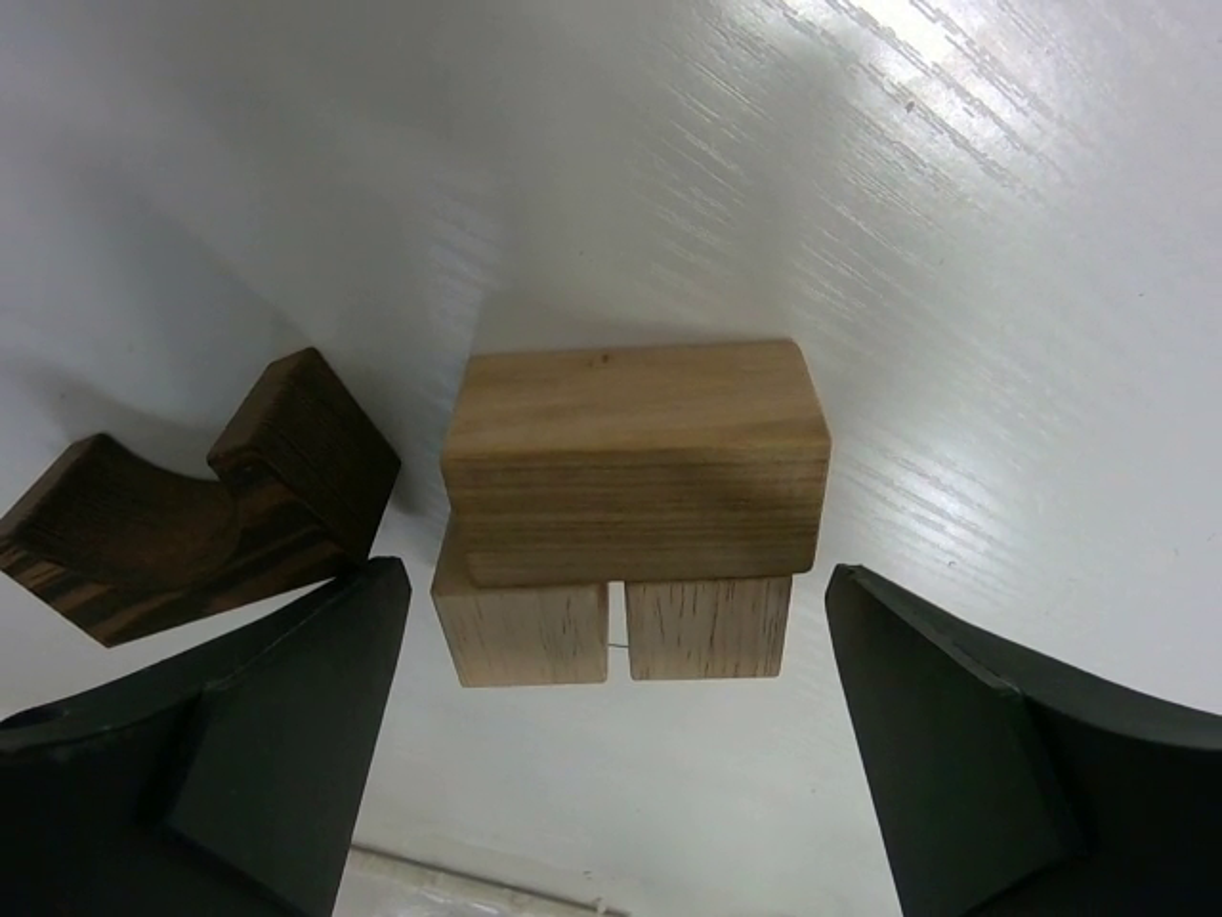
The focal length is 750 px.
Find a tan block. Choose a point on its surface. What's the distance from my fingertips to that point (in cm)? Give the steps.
Where the fingertips would meet: at (610, 577), depth ~ 14.9 cm
Tan block: at (715, 629), depth ~ 13.8 cm
Ahead = object depth - fingertip depth = 13.8 - 14.9 = -1.1 cm
Right of the fingertips ~ 1.9 cm
Down from the fingertips ~ 0.8 cm
Distance = sqrt(ahead**2 + right**2 + down**2) = sqrt((-1.1)**2 + 1.9**2 + 0.8**2) = 2.3 cm
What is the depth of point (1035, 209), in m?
0.118
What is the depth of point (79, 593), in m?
0.131
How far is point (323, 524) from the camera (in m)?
0.122
